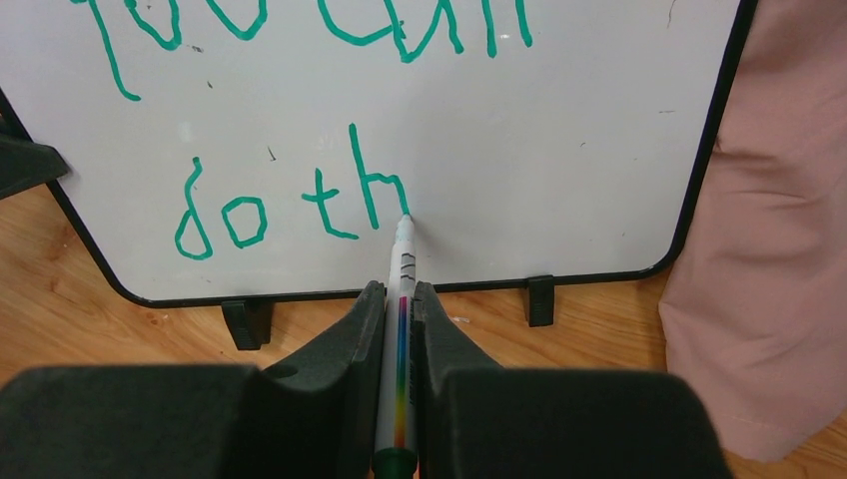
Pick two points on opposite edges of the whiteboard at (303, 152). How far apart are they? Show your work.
Physical size ≈ 28.3 cm
Opposite edges: (60, 152), (706, 152)
Size in the image = 706 - 60 = 646 px
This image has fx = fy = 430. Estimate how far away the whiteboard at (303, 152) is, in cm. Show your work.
Depth = focal length × physical size / size in the image = 430 × 28.3 / 646 = 18.8 cm
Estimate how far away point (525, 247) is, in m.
0.209
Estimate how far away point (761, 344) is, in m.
0.206
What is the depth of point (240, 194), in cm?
20.0
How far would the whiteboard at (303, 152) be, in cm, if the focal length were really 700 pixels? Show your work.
Depth = focal length × physical size / size in the image = 700 × 28.3 / 646 = 30.7 cm
